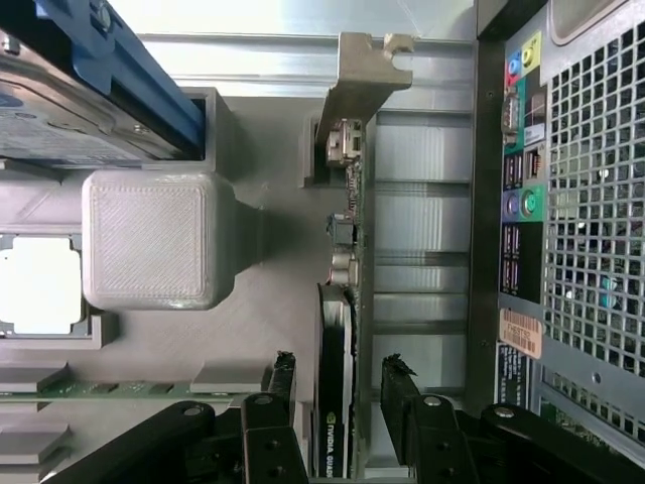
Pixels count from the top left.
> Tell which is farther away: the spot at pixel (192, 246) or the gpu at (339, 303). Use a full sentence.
In terms of distance to the camera, between the spot at pixel (192, 246) and the gpu at (339, 303) the larger belongs to the gpu at (339, 303).
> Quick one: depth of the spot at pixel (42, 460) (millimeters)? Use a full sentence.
Along the camera's viewing axis, the spot at pixel (42, 460) is 199 millimeters out.
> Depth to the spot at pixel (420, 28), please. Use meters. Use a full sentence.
The spot at pixel (420, 28) appears at a camera distance of 0.22 meters.
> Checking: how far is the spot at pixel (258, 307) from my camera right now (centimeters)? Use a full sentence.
The estimated depth of the spot at pixel (258, 307) from the camera is 22 centimeters.
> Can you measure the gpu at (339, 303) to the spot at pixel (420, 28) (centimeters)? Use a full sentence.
The distance separating the gpu at (339, 303) and the spot at pixel (420, 28) is roughly 17 centimeters.
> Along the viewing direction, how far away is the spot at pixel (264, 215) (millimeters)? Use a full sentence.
The spot at pixel (264, 215) lies at roughly 220 millimeters from the camera.
